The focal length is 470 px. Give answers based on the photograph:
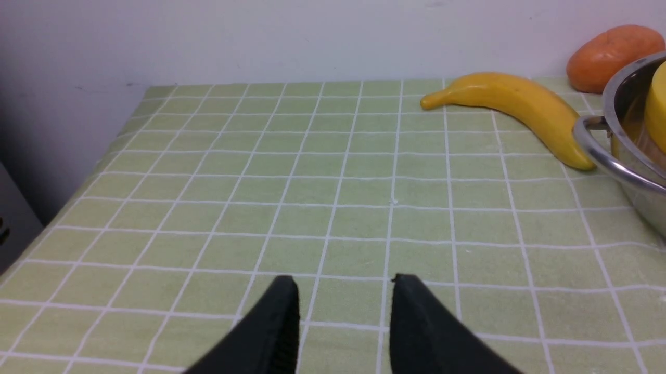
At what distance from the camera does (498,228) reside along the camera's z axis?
0.35m

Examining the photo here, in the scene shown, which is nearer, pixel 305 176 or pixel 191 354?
pixel 191 354

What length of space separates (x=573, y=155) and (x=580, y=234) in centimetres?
7.9

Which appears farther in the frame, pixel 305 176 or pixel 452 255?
pixel 305 176

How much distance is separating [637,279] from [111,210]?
39.5 cm

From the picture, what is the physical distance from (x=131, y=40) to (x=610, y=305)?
533 mm

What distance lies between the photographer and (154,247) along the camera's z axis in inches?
14.05

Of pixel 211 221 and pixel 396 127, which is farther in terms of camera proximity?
pixel 396 127

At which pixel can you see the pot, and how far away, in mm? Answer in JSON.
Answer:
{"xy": [624, 174], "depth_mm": 273}

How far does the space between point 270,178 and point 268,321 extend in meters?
0.33

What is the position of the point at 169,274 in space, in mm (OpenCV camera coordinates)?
(-117, 58, 334)

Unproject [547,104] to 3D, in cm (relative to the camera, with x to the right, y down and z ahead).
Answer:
(18.7, -7.8, 41.5)

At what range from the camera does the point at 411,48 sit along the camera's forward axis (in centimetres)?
51.7

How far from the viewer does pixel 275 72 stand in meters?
0.55

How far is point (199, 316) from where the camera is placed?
30.4cm

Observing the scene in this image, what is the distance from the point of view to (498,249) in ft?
1.09

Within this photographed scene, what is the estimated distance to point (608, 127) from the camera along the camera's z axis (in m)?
0.31

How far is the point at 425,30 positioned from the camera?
0.50 m
